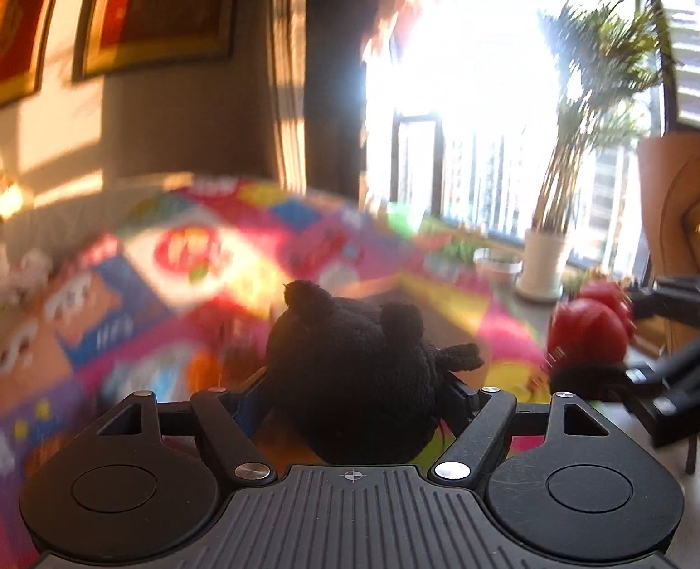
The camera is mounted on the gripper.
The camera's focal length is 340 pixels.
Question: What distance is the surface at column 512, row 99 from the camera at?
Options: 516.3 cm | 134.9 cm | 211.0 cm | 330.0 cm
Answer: 211.0 cm

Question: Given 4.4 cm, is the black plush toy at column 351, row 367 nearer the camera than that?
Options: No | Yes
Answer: No

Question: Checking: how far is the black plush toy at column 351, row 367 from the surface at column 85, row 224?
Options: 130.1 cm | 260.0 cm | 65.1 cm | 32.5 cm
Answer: 130.1 cm

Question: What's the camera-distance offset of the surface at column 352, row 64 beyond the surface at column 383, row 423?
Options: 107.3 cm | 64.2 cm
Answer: 107.3 cm

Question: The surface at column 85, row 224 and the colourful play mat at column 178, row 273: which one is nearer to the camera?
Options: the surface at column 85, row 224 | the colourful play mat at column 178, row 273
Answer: the colourful play mat at column 178, row 273

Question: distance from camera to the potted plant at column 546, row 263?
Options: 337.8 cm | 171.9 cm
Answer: 171.9 cm

